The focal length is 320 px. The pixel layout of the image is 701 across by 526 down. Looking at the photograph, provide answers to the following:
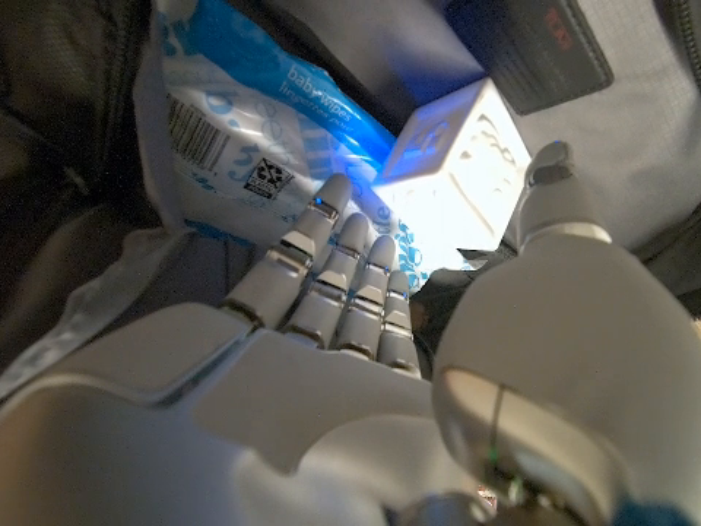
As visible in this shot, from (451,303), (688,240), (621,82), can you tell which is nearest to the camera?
(621,82)

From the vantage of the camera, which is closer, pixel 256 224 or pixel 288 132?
pixel 288 132

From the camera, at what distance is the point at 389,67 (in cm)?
16.1

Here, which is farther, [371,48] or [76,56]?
[371,48]

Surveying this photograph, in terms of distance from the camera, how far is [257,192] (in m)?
0.210

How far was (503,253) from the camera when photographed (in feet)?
0.746

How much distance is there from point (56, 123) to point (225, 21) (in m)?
0.073

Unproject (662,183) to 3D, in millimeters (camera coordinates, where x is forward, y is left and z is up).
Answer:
(128, -140, 33)

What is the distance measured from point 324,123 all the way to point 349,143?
0.054 ft

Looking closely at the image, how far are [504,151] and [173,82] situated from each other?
15.4cm

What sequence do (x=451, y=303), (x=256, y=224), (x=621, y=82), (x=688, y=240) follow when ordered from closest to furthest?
1. (x=621, y=82)
2. (x=688, y=240)
3. (x=256, y=224)
4. (x=451, y=303)

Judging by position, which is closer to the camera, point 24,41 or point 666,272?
point 24,41

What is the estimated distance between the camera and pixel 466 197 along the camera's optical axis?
0.137m

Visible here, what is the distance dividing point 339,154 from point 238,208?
2.89 inches

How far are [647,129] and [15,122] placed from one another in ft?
0.791

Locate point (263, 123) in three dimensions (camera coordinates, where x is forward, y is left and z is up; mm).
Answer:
(175, 42, 65)

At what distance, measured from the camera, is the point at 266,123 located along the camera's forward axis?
6.91 inches

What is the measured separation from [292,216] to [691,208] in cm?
21.9

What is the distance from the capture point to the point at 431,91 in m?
0.160

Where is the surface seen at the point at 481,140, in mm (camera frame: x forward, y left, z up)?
(137, -58, 50)

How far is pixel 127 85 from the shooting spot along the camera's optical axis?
0.382 ft

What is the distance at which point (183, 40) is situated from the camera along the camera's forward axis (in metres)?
0.153

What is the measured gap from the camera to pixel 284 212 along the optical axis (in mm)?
223
